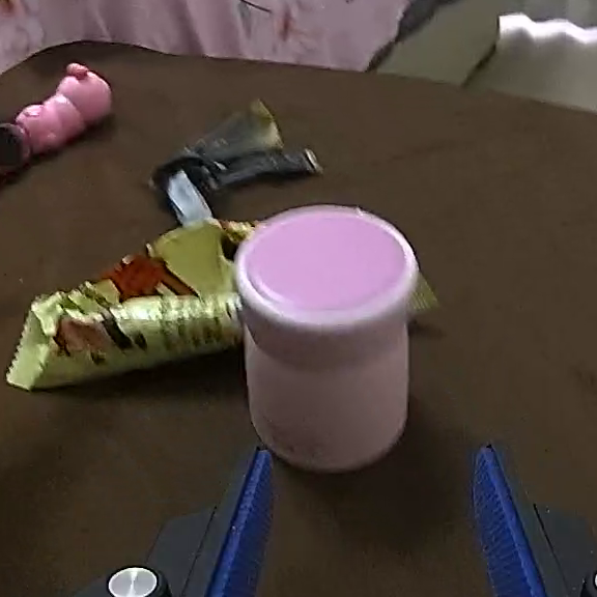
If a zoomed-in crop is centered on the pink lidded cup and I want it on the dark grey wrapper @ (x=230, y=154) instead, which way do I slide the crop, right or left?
Left.
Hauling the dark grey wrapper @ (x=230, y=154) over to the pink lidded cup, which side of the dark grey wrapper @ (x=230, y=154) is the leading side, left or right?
Right.
